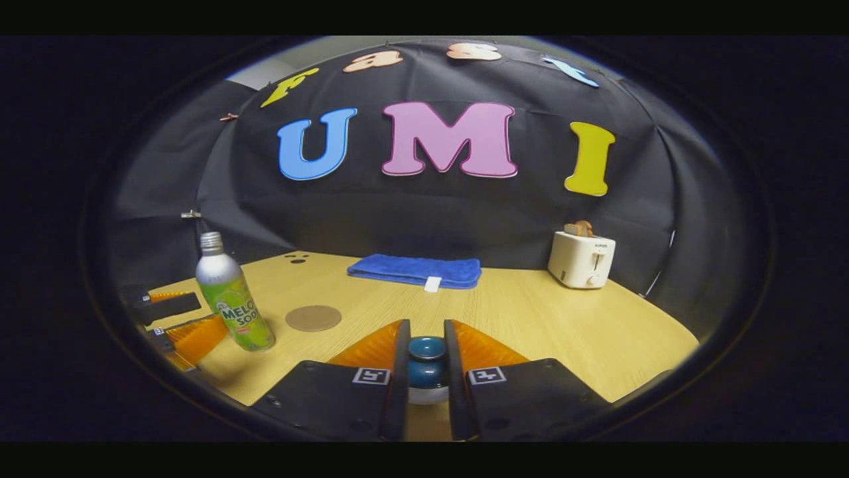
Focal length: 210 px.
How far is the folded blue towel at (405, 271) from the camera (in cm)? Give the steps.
Real size ≈ 37.2 cm
Opposite edges: (348, 268), (481, 275)
Size in the image = √((481 − 348)² + (275 − 268)²) = 133 px
Depth = focal length × real size ÷ size in the image = 210 × 37.2 ÷ 133 = 58.7 cm
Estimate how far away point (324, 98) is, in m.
0.48
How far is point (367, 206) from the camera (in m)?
0.63
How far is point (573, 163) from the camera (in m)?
0.47
